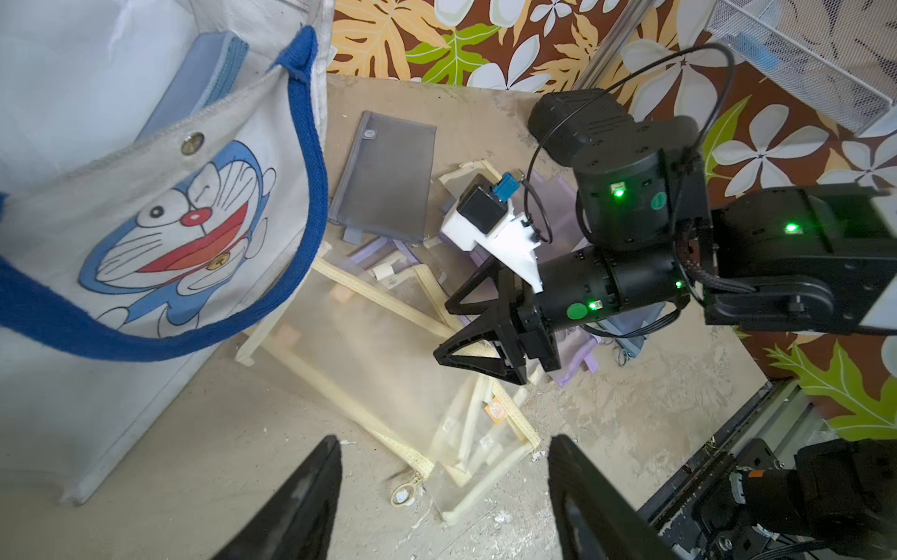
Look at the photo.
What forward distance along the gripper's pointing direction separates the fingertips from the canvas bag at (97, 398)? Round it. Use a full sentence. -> The forward distance from the fingertips along the approach axis to the canvas bag at (97, 398) is 8 cm.
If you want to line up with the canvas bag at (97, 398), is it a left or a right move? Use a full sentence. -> To line up with the canvas bag at (97, 398), the gripper must shift left.
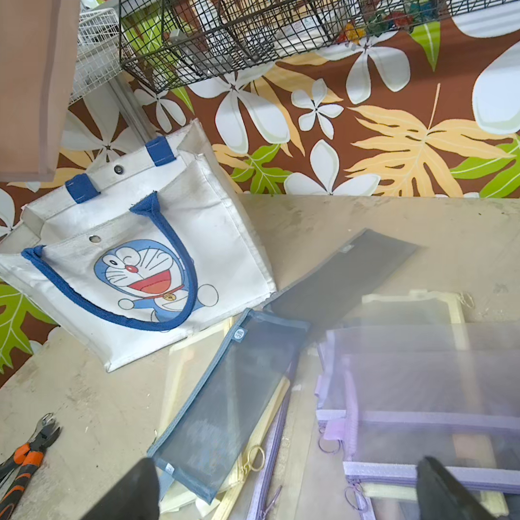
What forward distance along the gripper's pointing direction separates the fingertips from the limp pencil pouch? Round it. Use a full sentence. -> The forward distance from the fingertips along the approach axis to the limp pencil pouch is 30 cm.
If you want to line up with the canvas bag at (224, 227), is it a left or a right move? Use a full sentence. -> To line up with the canvas bag, the gripper must shift left.
